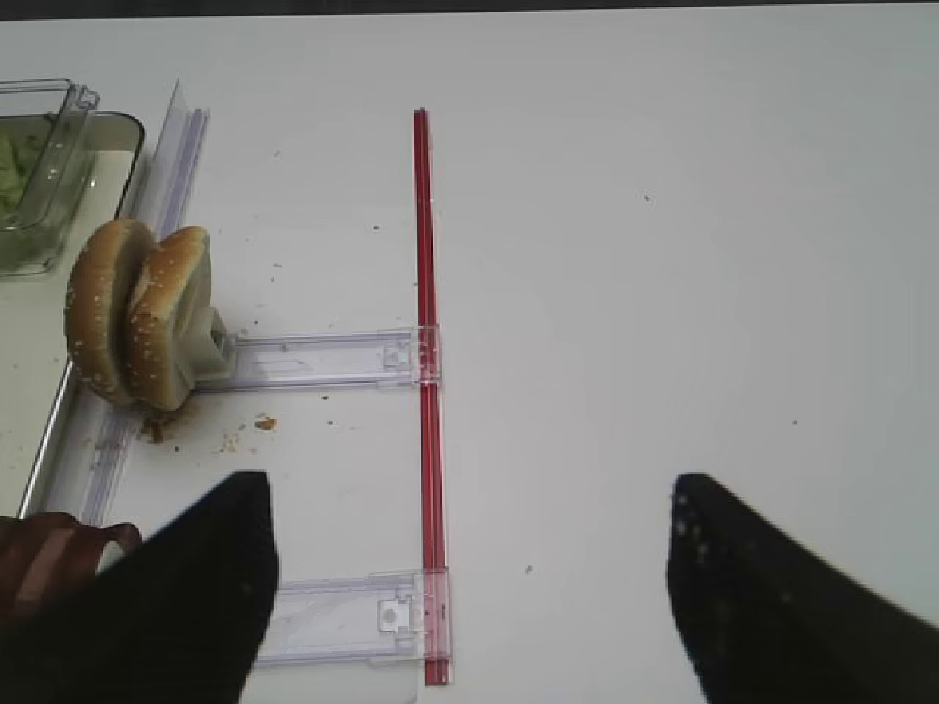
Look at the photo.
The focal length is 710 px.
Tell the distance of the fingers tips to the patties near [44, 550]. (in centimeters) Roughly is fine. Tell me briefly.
20 cm away.
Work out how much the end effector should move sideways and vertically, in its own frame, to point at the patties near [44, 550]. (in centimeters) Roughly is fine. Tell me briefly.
It's 15 cm to the left and 9 cm down.
